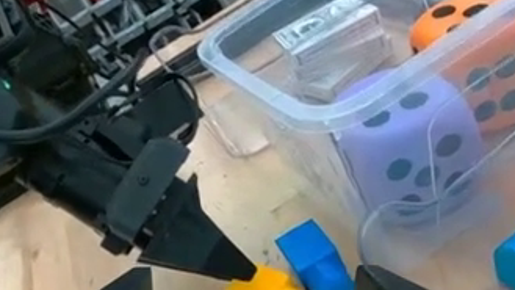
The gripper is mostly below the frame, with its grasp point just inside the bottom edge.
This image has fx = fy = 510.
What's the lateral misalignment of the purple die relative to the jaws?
11.0 cm right
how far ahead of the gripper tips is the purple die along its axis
18.6 cm
